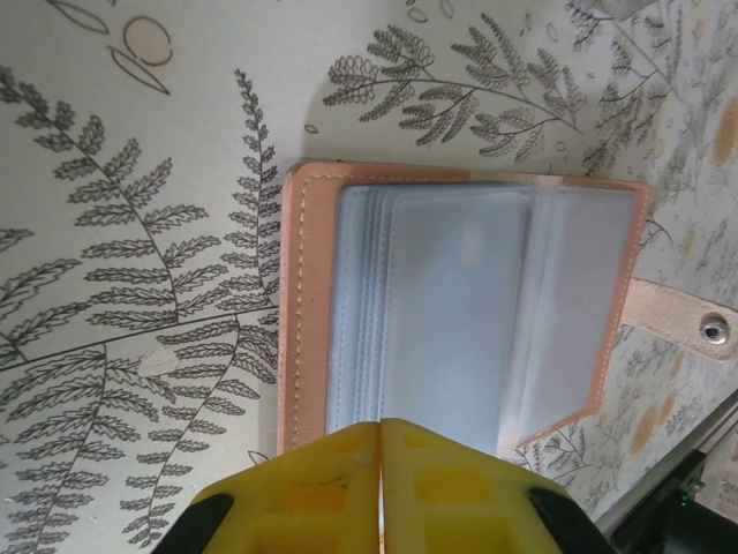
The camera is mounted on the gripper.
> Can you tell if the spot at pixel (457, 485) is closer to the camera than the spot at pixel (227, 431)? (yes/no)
yes
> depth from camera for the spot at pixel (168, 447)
approx. 9.5 cm
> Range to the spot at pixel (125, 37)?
approx. 7.2 cm
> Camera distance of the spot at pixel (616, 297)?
approx. 18.7 cm
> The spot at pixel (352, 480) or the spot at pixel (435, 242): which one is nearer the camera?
the spot at pixel (352, 480)
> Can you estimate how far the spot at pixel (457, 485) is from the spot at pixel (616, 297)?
approx. 14.7 cm
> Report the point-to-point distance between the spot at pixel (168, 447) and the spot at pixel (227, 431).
approx. 1.3 cm
